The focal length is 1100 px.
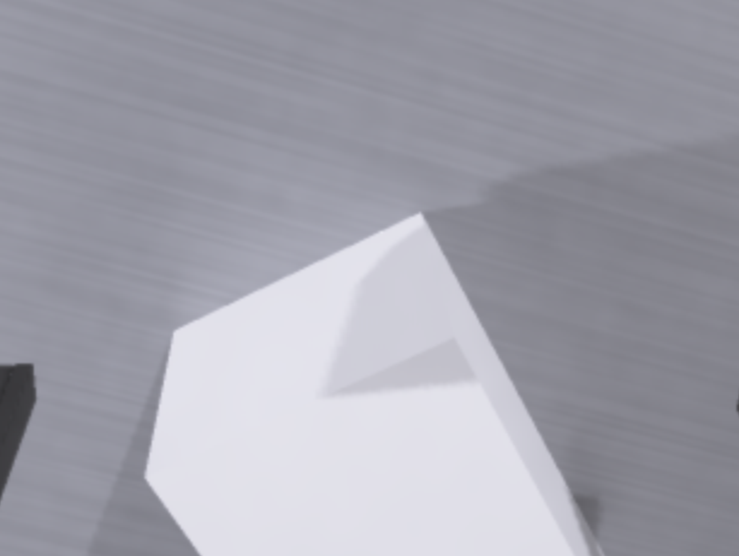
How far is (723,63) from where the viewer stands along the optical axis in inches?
4.64

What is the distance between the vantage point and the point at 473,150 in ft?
0.395

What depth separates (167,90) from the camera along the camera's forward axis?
115 millimetres

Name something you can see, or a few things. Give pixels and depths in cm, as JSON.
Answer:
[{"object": "block", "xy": [415, 542], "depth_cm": 10.8}]

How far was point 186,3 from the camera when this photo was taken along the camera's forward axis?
111mm

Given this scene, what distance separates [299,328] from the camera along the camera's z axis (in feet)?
0.373
